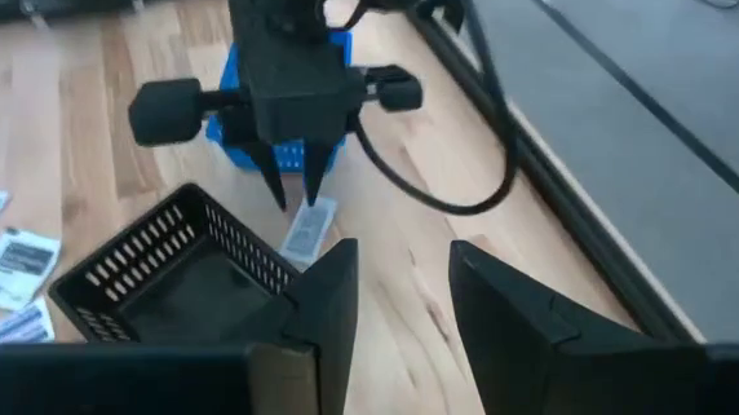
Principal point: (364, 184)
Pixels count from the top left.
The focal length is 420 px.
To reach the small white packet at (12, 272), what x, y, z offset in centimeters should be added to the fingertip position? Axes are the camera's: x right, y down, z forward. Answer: (-28.0, 4.9, 20.8)
